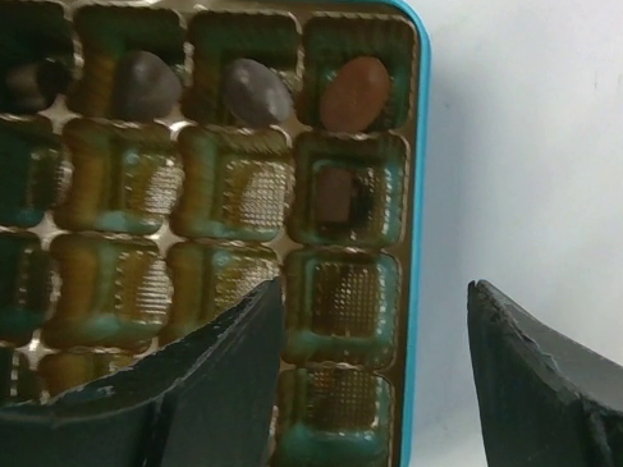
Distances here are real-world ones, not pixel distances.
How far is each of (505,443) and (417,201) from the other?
0.316 ft

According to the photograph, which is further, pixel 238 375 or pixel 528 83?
pixel 528 83

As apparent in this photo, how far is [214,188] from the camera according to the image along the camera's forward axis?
0.761ft

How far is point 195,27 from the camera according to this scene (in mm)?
210

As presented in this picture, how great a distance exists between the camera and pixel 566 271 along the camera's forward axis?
23.4cm

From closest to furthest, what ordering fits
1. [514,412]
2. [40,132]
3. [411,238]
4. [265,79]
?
[514,412] < [411,238] < [265,79] < [40,132]

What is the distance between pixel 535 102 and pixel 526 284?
3.24 inches

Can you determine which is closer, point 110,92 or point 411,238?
point 411,238

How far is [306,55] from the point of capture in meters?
0.214

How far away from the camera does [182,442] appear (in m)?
0.080

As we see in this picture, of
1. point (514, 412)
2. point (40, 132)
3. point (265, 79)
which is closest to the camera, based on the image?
point (514, 412)

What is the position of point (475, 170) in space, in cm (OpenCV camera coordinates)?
(7.4, -2.8, 24.1)

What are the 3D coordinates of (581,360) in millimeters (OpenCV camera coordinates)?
(45, 21, 87)

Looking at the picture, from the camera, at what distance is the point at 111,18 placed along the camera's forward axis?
21.7cm

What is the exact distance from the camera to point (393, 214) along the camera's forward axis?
23.3cm

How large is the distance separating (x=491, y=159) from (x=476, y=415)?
0.114 metres

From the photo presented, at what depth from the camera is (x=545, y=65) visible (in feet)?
0.786

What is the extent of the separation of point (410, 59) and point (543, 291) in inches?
4.57

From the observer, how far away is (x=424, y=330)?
0.240 m

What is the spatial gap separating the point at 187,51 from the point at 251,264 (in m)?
0.086

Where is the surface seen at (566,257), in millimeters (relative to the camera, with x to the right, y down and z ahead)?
(113, 11, 234)

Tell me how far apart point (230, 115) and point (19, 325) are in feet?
0.412

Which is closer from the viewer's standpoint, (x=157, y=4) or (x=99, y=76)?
(x=157, y=4)
